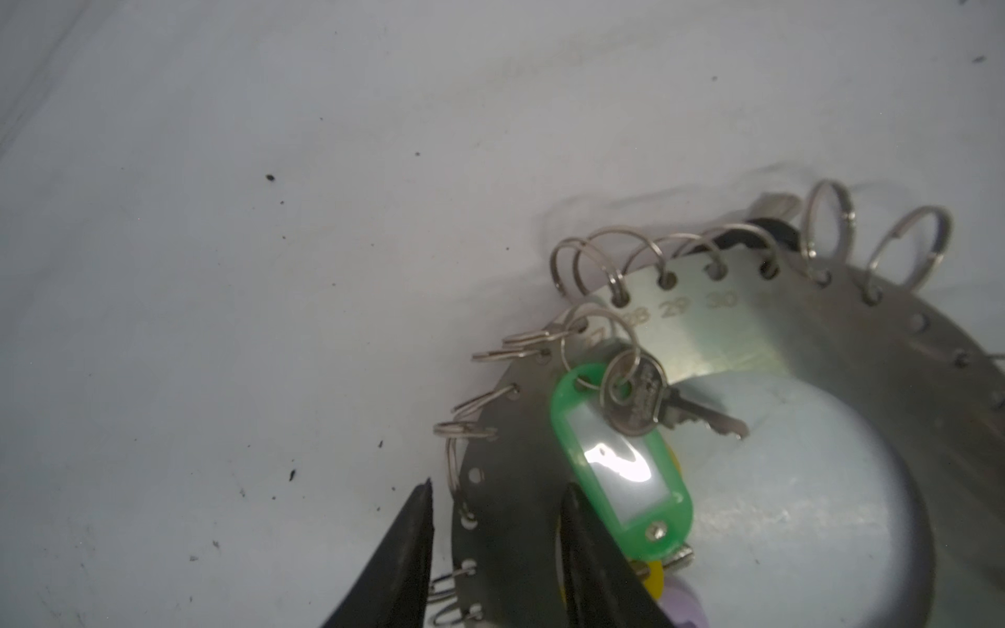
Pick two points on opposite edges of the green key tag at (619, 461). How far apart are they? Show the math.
Actual size: about 2.3 cm
Endpoints: (579, 482), (663, 440)
Size in the image = sqrt((663 - 579)^2 + (482 - 440)^2) = 94 px
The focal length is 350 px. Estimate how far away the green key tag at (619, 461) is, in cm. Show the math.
Distance = focal length * actual size / size in the image = 350 * 2.3 / 94 = 8.6 cm
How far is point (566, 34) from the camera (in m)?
0.100
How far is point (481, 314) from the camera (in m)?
0.109
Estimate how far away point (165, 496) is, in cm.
14.1
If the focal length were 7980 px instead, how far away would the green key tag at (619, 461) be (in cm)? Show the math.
Distance = focal length * actual size / size in the image = 7980 * 2.3 / 94 = 195.3 cm
